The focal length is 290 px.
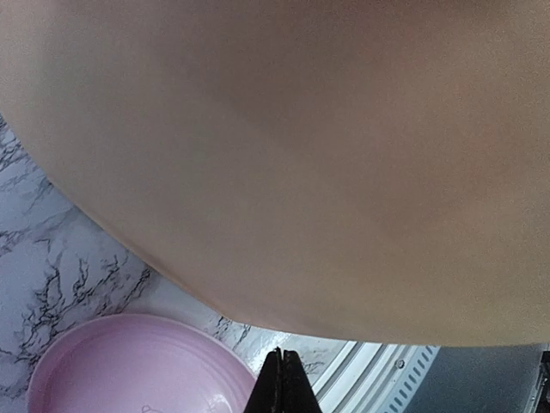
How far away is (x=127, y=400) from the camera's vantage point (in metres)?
0.174

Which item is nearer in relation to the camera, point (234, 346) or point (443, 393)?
point (234, 346)

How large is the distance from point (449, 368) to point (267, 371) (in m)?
0.359

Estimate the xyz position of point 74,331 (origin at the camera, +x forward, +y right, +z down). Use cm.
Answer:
(18.0, -16.6, 9.6)

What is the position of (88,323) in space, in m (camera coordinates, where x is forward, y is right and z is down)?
(0.186, -0.154, 0.089)

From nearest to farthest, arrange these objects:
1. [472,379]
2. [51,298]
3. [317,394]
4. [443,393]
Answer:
[51,298], [317,394], [443,393], [472,379]

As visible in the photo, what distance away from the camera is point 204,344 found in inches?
8.05

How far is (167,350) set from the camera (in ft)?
0.650

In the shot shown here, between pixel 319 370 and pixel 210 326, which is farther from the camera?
pixel 319 370

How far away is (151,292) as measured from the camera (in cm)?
21.5

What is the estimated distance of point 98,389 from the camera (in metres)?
0.167

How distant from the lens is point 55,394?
0.490 ft

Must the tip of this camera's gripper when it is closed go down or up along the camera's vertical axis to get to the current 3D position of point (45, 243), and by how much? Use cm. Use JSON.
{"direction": "up", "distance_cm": 2.6}

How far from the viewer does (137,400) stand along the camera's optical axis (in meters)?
0.177

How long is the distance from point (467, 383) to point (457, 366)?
4.5cm

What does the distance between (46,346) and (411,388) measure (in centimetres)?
37.4

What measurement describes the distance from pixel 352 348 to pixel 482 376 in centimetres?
27.2

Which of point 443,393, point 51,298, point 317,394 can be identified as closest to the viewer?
point 51,298

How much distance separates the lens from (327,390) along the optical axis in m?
0.242

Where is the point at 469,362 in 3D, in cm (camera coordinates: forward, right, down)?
(32.0, 27.3, 21.7)

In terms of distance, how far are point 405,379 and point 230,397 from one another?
0.201 meters

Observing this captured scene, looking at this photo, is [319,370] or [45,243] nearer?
[45,243]

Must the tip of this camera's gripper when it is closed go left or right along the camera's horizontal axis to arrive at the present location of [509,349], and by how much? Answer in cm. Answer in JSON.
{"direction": "right", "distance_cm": 40.1}

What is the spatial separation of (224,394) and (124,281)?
0.405 ft

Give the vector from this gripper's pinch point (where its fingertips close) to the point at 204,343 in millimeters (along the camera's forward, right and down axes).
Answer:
(112, -59, 48)

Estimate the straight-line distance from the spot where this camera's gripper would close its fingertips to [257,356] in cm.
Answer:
15.5

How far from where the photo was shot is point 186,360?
20.2 centimetres
